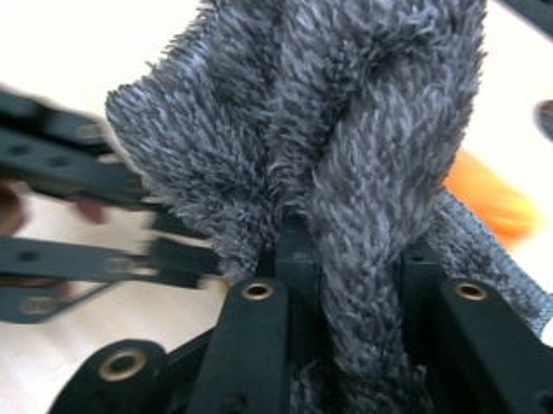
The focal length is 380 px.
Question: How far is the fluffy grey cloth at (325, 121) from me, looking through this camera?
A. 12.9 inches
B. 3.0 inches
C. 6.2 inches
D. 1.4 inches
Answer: B

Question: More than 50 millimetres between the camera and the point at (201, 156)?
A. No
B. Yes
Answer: B

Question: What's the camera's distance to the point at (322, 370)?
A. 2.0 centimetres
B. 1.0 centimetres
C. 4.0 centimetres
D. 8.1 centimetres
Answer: D

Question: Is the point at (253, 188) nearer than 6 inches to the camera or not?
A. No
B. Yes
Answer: B

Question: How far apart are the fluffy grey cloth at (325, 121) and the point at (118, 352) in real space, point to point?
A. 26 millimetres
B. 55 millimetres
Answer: B

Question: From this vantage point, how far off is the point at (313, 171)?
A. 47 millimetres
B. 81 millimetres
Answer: B

